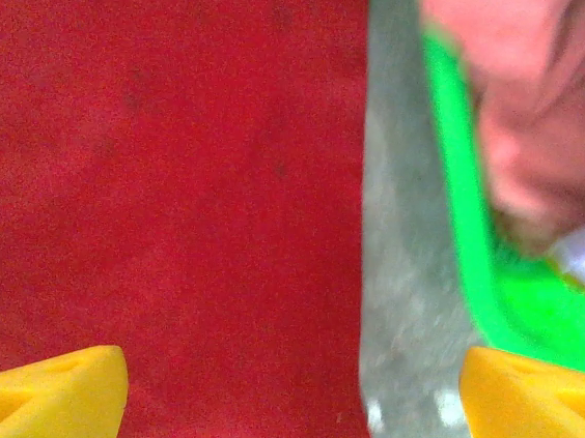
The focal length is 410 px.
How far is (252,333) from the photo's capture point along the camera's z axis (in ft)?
0.997

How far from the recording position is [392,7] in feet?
0.930

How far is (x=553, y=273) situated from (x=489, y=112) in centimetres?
14.6

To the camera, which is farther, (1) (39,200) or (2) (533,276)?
(1) (39,200)

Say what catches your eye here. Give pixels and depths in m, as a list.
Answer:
- pink tee [516, 93]: 0.175 m

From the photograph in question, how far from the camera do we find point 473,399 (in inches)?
3.49

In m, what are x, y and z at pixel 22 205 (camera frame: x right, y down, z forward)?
(-0.213, -0.011, 0.316)

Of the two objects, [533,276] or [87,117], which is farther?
[87,117]

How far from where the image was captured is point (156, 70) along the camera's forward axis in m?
0.301

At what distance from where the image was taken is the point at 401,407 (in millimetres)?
301

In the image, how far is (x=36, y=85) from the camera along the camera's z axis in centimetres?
31.2

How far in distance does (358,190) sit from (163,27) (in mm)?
189

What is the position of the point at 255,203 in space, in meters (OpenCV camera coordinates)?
(-0.027, -0.011, 0.300)

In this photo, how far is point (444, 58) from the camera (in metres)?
0.186

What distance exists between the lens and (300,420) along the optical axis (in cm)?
30.5

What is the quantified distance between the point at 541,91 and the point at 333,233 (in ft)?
0.526

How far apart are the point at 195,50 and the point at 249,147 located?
0.083 meters
